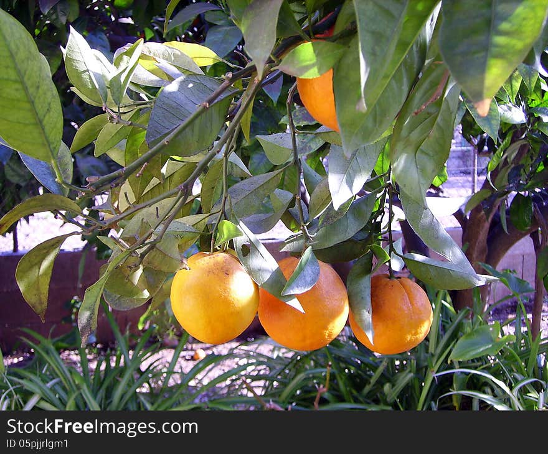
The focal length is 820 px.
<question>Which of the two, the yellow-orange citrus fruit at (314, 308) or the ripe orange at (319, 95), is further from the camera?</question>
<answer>the yellow-orange citrus fruit</answer>
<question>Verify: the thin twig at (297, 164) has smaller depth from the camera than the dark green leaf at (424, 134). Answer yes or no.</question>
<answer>no</answer>
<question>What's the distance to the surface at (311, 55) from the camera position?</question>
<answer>50.2 cm</answer>
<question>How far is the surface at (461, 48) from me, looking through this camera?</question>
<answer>43.2 cm</answer>
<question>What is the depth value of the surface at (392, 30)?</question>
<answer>45.3 cm</answer>
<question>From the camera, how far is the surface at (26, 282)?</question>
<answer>67.7 cm</answer>
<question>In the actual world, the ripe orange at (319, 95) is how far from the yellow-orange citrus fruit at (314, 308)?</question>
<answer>20.0 cm</answer>
